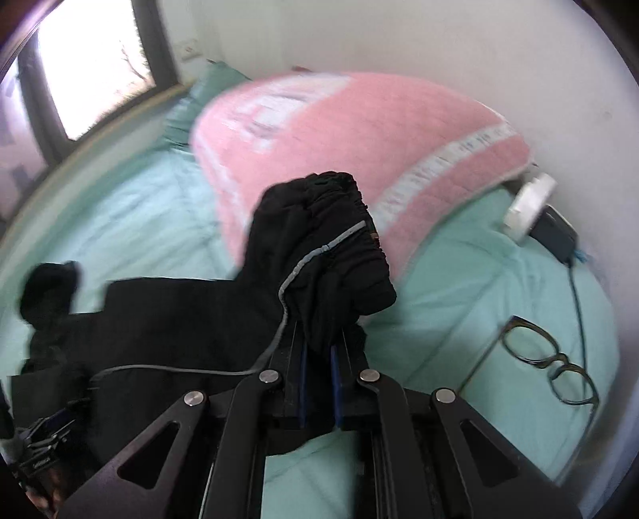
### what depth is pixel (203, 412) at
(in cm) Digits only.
6.1

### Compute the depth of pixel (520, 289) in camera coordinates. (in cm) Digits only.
20.2

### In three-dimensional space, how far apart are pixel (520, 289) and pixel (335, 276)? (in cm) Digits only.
23.0

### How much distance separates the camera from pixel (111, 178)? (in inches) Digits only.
27.6

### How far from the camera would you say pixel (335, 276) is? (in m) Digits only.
0.108

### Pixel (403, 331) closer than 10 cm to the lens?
nope

